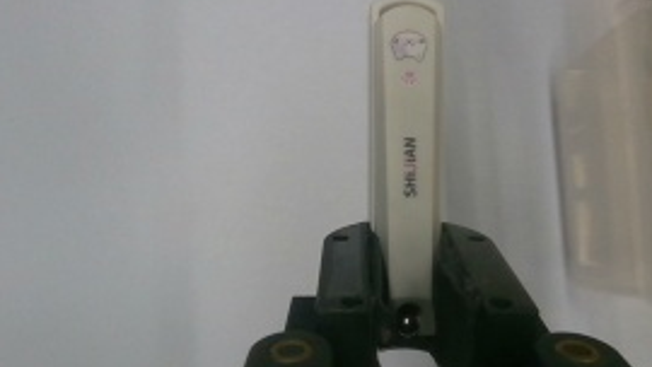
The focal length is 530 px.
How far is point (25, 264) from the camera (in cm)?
24.2
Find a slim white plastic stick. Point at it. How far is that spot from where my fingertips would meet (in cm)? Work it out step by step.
Where the fingertips would meet: pixel (392, 281), depth: about 11.2 cm
Slim white plastic stick: pixel (404, 134), depth: about 8.3 cm
Ahead = object depth - fingertip depth = 8.3 - 11.2 = -2.9 cm
Right of the fingertips: about 0.0 cm
Down from the fingertips: about -2.5 cm
Total distance = sqrt(ahead^2 + right^2 + down^2) = sqrt((-2.9)^2 + 0.0^2 + (-2.5)^2) = 3.8 cm
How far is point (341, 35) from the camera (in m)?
0.268
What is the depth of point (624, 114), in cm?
20.6
